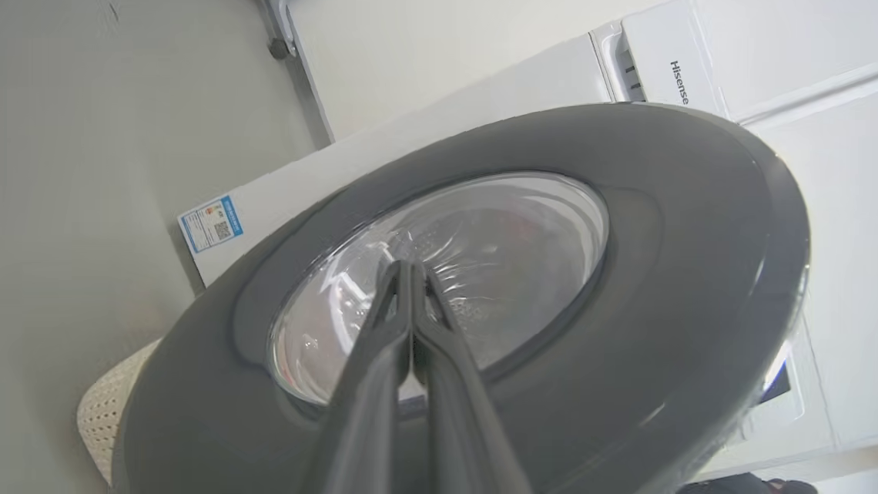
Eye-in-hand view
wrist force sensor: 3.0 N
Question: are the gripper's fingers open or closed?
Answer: closed, or nearly so

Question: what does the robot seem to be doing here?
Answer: it seems to be reaching its gripper toward the round door of a white front-loading machine.

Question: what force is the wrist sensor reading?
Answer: the wrist force sensor reads 3.0 N.

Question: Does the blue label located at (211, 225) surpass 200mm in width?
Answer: no

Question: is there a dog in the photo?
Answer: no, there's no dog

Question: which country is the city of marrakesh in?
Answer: marrakesh is in morocco.

